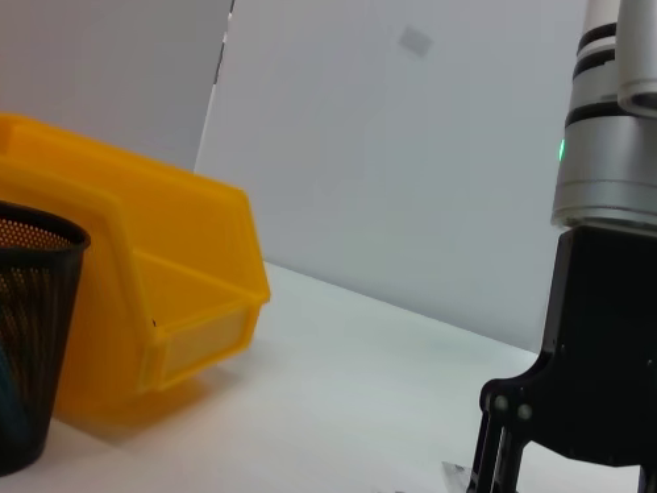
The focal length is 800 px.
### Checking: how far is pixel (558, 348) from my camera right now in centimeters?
29.8

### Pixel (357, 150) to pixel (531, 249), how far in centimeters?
20.4

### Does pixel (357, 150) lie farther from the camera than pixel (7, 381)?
Yes.

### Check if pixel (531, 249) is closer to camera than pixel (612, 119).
No.

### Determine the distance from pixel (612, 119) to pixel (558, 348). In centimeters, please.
8.6

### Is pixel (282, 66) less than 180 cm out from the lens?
Yes.

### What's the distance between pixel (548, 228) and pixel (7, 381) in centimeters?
58.8

